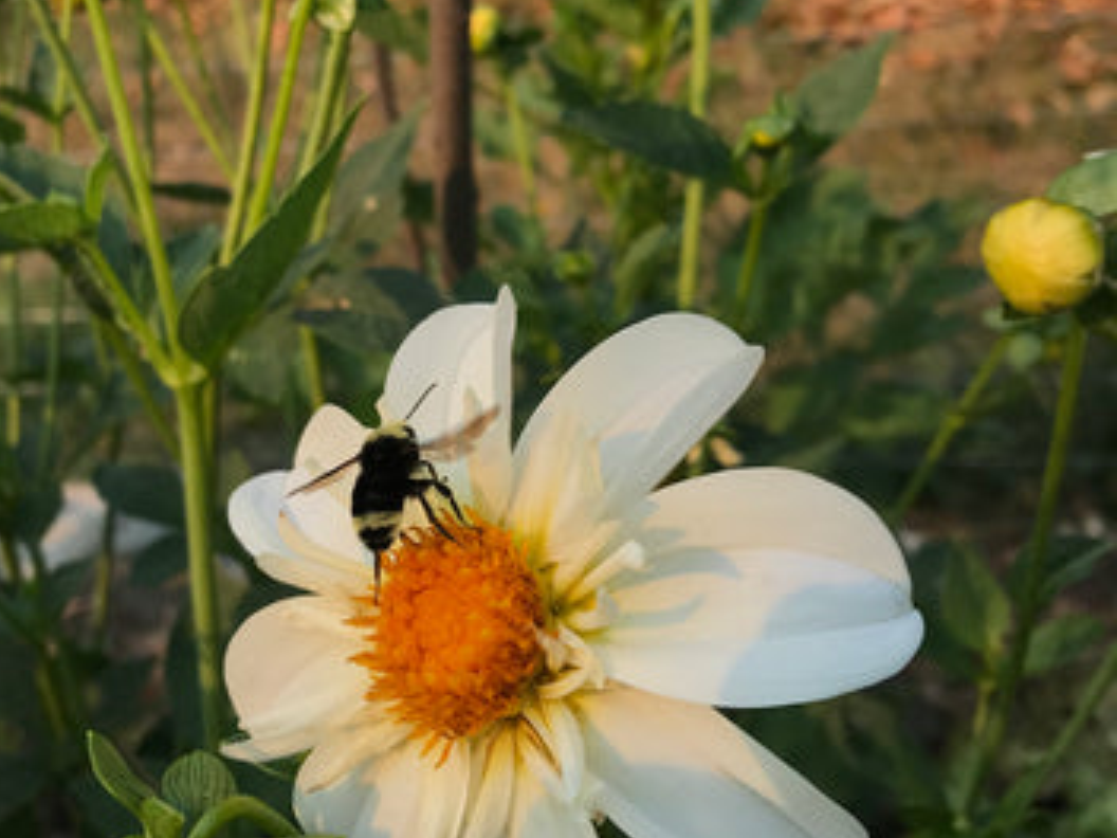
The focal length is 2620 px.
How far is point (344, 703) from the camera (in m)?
0.348
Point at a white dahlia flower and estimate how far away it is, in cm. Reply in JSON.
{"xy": [563, 674], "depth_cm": 34.7}
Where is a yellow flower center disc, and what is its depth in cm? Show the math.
Pixel: (455, 630)
Opposite edges: (436, 738), (471, 522)
Size in the image = sqrt((471 - 436)^2 + (738 - 522)^2) = 219 px
Physical size: about 2.8 cm
Distance from the camera = focal length * physical size / size in the image = 2620 * 2.8 / 219 = 33.5 cm
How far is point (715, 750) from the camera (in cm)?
33.0
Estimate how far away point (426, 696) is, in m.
0.339
